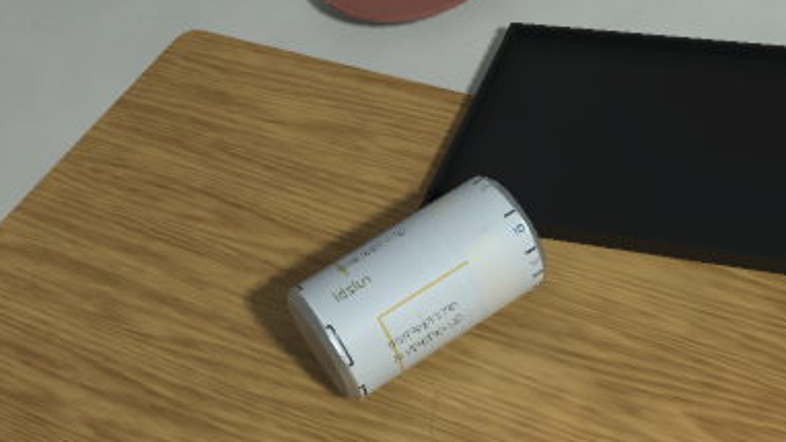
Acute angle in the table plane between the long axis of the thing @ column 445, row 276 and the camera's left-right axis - 31 deg
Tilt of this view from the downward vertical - 45 deg
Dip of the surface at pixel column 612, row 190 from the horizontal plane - 0 deg
